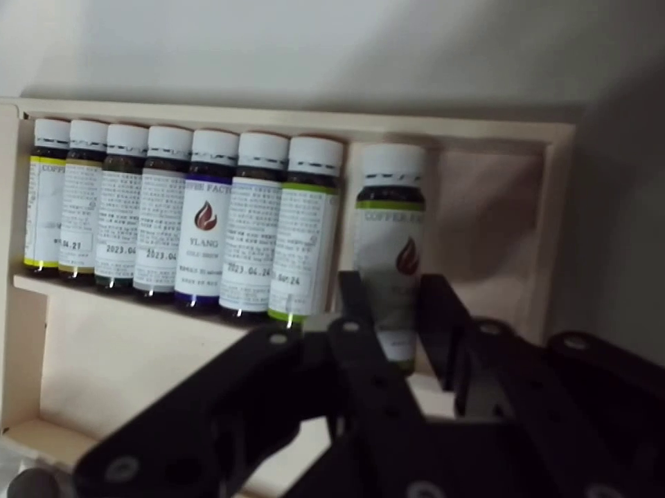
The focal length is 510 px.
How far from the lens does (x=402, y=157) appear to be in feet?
0.556

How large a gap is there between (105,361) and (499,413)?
22.1 centimetres

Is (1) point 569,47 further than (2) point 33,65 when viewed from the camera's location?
No

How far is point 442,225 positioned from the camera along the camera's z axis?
0.201 metres

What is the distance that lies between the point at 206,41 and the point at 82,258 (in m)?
0.119

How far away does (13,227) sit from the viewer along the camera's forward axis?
0.806 feet

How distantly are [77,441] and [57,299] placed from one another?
77 mm

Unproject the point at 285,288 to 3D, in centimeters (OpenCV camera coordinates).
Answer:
(-1.9, 1.6, 20.2)

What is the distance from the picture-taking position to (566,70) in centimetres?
18.5

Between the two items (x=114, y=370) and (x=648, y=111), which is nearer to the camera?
(x=648, y=111)

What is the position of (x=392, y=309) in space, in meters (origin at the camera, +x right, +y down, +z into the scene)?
(0.019, 0.020, 0.165)

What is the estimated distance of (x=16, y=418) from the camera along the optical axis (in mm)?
269

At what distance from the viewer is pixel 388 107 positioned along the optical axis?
20.7cm

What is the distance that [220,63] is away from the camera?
0.232 m

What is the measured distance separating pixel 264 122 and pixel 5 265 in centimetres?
15.7

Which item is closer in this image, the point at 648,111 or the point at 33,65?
the point at 648,111

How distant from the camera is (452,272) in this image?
20.0 centimetres

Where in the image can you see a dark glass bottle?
(389, 239)
